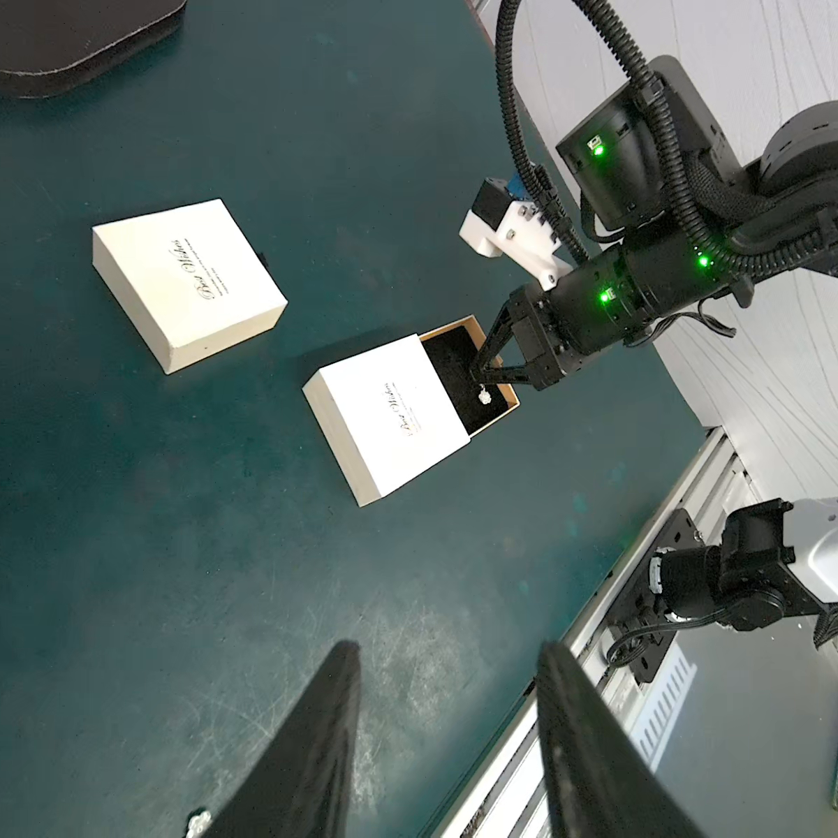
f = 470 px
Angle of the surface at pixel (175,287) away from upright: 88°
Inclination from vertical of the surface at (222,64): 90°
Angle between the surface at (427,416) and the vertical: 89°
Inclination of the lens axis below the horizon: 53°
